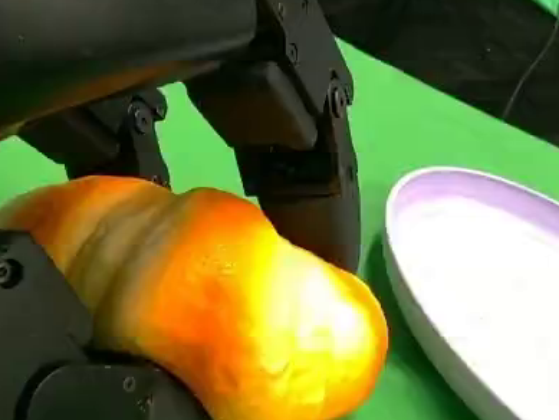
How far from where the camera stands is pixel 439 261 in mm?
261

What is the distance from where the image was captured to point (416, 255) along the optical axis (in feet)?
0.836

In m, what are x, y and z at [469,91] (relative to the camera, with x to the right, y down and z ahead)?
(0.307, -0.193, 0.919)

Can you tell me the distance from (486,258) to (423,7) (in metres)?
0.694

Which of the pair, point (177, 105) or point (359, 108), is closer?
point (177, 105)

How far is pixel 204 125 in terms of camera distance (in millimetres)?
282

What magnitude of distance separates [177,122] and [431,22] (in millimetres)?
717

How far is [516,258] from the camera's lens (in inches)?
11.52

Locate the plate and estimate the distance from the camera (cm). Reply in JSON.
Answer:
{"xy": [476, 344], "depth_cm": 22.4}

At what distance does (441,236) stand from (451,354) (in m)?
0.102

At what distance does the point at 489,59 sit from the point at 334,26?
251 millimetres

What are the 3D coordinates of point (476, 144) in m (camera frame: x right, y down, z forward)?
(0.148, -0.049, 0.427)

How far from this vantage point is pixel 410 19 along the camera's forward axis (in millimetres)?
887

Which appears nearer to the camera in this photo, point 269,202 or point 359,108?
point 269,202

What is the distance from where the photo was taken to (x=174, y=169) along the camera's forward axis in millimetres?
240

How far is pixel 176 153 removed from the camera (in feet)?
0.825

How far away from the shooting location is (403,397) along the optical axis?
0.617 ft

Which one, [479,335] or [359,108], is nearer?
[479,335]
